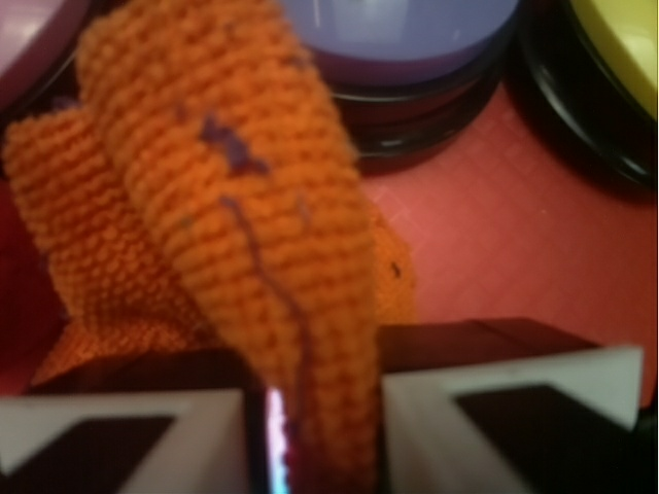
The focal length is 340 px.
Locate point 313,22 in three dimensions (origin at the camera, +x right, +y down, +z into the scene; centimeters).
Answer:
(0.0, -4.1, 5.9)

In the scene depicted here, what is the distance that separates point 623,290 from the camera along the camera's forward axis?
84 mm

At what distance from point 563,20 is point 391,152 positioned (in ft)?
0.17

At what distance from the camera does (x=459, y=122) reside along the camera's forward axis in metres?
0.07

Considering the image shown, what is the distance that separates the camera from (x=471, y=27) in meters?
0.06

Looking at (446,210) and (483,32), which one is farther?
(446,210)

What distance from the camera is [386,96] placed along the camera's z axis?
0.217ft

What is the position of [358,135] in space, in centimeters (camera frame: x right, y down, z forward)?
(1.0, -2.5, 7.4)

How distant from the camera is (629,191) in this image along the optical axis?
87mm

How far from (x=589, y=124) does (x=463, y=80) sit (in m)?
0.04

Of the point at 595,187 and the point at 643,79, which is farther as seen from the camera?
the point at 595,187

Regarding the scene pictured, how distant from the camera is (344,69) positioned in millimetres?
62

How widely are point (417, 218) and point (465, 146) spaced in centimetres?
2.4

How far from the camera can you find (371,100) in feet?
0.22

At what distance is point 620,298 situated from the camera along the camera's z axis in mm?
83

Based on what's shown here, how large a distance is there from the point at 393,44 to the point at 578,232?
68mm

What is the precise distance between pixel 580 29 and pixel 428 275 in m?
0.07

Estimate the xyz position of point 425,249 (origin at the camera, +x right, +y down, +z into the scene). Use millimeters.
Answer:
(27, -1, 81)

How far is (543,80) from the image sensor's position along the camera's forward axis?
0.252 feet

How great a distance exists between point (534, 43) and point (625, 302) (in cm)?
7.1
